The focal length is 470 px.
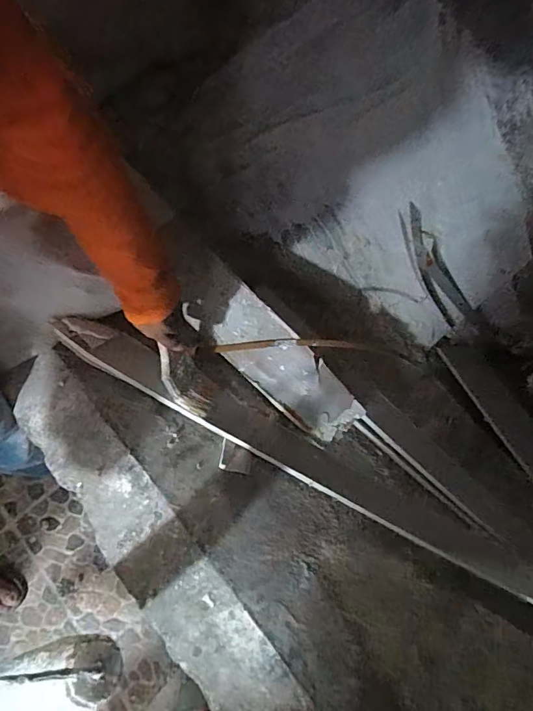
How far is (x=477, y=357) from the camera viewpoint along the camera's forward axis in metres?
1.298

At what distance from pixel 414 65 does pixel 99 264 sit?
0.717 meters

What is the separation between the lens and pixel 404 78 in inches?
33.29

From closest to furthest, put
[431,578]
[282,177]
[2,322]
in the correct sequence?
[2,322] → [431,578] → [282,177]

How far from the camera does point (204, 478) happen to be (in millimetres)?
611

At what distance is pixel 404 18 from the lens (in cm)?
79.9

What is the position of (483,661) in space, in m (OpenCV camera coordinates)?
(0.310, 0.438, 0.664)

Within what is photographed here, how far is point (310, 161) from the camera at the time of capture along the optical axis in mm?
812

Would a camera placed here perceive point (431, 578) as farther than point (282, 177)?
No

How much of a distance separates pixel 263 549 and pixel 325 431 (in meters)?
0.217

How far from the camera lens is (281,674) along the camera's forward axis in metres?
0.528

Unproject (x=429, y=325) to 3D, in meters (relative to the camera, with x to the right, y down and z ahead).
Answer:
(0.390, -0.071, 1.115)

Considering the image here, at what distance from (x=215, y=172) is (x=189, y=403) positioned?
377 mm

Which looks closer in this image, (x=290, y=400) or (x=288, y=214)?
(x=290, y=400)

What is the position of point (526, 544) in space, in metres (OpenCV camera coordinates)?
(0.483, 0.351, 0.863)

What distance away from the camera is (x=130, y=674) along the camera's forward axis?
0.940m

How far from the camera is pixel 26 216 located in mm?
494

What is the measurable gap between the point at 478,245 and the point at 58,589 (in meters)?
1.202

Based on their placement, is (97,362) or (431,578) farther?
(431,578)

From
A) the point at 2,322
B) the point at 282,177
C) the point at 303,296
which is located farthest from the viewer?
the point at 303,296

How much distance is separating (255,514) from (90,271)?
0.371 metres

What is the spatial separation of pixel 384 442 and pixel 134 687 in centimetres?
70.5

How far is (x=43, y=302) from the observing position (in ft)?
1.822
